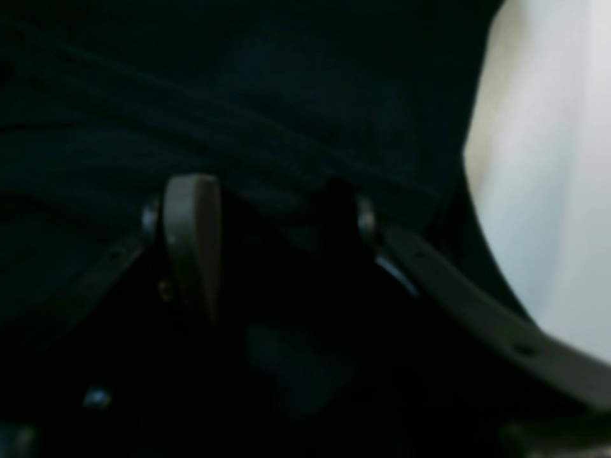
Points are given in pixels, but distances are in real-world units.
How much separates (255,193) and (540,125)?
12.0 cm

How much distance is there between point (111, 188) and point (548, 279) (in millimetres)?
160

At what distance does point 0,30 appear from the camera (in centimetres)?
11.4

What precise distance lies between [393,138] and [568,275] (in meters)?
0.084

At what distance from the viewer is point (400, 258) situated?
0.081m

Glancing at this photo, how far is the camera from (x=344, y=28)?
0.438ft

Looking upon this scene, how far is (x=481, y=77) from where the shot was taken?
0.143 m

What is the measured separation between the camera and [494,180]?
0.463ft

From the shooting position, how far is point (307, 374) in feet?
0.334

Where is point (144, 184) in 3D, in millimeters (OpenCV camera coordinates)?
(-54, -15, 113)

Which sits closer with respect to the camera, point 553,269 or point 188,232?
point 188,232

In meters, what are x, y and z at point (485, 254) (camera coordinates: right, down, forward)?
(0.061, 0.009, 0.126)

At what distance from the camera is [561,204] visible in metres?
0.145

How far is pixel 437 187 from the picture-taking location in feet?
0.402

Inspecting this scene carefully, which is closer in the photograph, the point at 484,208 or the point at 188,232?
the point at 188,232

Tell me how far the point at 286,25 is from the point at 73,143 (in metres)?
0.089

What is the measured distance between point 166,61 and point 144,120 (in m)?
0.025

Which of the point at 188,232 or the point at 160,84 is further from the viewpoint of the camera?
the point at 160,84

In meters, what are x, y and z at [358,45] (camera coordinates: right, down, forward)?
(0.019, -0.069, 0.133)

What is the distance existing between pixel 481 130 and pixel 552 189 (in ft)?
0.121

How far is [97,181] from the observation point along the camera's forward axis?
110 millimetres
